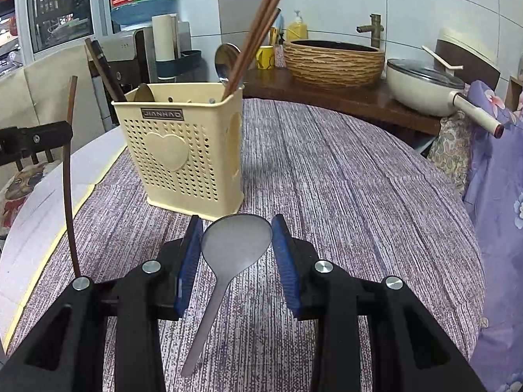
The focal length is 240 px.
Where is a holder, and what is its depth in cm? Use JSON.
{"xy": [181, 145], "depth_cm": 24.2}
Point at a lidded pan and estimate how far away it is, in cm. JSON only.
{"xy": [427, 86], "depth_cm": 47.4}
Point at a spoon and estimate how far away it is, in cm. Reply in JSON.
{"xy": [233, 249], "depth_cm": 11.0}
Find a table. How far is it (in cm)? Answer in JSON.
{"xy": [354, 181], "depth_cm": 33.7}
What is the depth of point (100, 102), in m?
0.964
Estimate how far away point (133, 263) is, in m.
0.240
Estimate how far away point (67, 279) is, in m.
0.210
